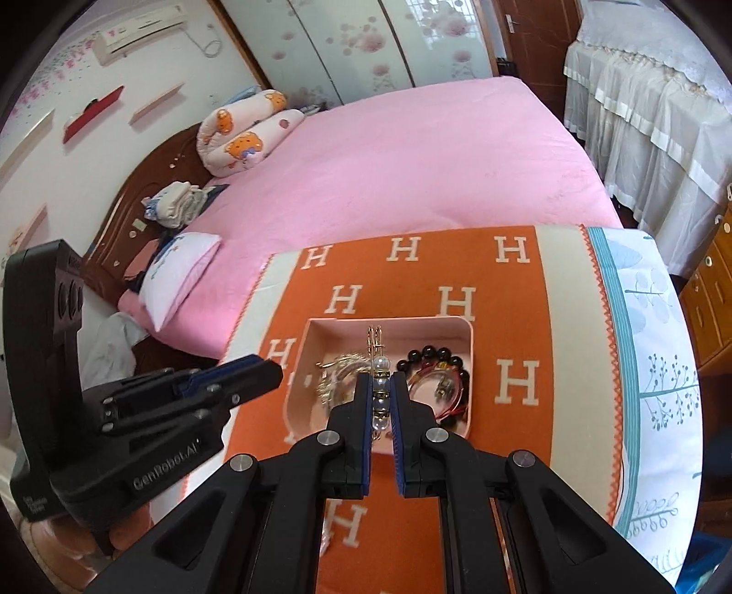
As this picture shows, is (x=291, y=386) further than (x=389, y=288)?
No

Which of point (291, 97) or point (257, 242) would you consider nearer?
point (257, 242)

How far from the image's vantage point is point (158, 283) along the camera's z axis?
0.755m

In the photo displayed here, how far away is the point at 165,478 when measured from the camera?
0.063m

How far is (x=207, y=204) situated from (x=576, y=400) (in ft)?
5.714

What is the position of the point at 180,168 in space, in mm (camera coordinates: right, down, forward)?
(-1300, -953, 1337)

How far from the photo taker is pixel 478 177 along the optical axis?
2.079ft

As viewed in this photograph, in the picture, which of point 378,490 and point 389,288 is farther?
point 389,288

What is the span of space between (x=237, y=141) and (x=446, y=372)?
1.775 meters

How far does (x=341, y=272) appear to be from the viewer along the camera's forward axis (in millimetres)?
410

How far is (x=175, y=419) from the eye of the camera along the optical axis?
3.46 inches

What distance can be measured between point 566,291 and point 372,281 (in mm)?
249

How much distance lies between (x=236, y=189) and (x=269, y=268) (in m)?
1.103

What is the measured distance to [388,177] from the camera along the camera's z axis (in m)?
0.767

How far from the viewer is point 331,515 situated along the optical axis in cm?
22.9

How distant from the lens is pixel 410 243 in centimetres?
39.4

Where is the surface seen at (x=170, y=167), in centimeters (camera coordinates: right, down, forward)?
(-133.8, -94.2, 126.8)

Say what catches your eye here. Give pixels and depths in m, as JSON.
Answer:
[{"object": "tray", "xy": [467, 331], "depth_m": 0.256}]
